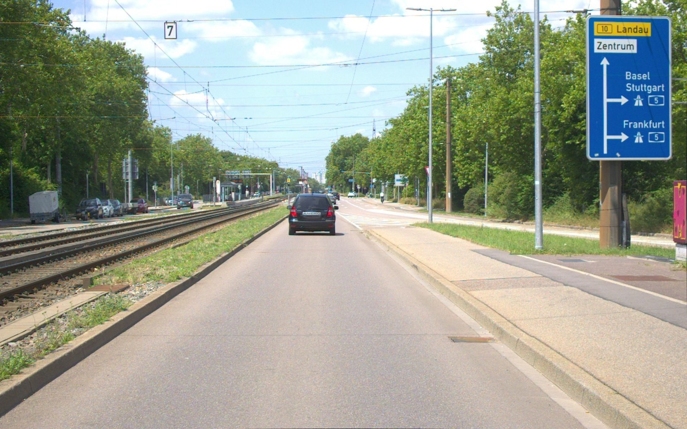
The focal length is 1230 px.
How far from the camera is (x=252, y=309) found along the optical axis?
1598 cm

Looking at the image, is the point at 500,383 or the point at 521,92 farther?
the point at 521,92

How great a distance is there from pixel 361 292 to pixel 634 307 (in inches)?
230

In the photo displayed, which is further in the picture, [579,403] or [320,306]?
[320,306]

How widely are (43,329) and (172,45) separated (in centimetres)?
1811

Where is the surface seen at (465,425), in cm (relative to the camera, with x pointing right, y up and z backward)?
(82, -141, -809)

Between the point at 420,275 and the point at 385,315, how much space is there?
7.45 m

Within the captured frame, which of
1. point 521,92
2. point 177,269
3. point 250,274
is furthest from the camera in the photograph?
point 521,92

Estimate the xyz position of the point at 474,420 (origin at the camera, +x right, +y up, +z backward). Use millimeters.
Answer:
(894, -1402, -8211)

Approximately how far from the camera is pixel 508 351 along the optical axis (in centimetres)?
1199

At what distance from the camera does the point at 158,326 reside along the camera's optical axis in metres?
13.8

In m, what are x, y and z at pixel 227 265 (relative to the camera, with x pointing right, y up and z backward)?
(-2.36, -1.13, -25.42)

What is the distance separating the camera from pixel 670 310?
13.4 m

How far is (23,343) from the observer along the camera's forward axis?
11.4 m

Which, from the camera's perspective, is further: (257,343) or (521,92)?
(521,92)

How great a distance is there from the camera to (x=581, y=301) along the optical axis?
15.0 metres

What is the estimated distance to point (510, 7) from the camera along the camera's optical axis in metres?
78.5

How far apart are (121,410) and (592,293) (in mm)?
8973

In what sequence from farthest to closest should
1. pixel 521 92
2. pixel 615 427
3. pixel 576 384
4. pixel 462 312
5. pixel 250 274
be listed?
1. pixel 521 92
2. pixel 250 274
3. pixel 462 312
4. pixel 576 384
5. pixel 615 427

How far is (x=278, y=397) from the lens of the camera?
29.9ft

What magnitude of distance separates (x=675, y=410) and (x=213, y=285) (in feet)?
43.1

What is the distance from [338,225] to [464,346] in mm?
32474

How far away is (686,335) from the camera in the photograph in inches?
453
